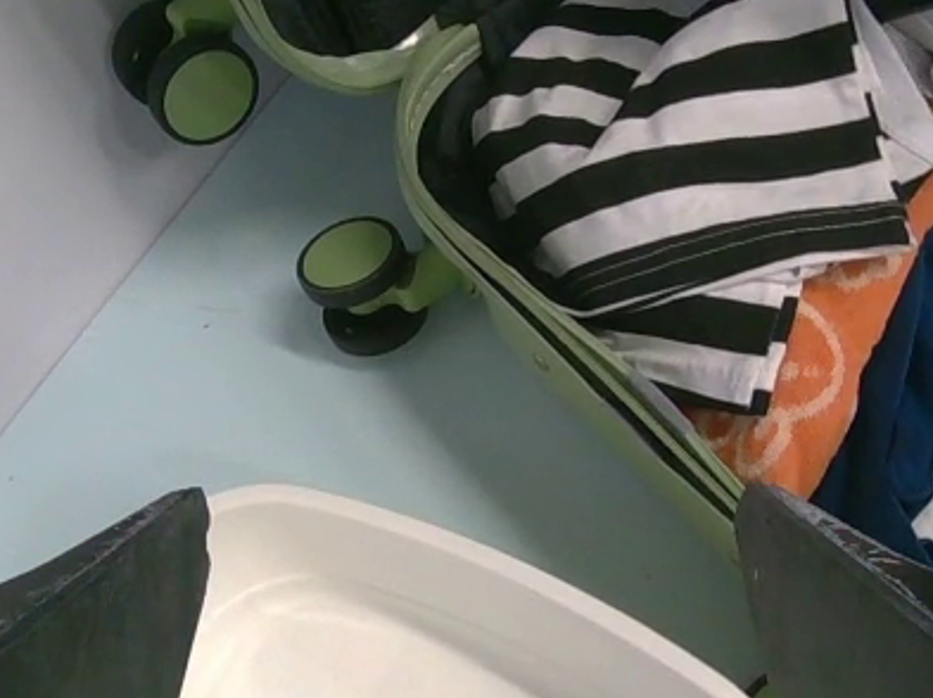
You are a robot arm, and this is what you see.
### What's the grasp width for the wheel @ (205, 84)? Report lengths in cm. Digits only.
5.2

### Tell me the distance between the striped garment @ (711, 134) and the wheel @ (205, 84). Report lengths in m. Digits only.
0.239

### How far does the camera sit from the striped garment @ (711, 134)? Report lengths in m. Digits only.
0.357

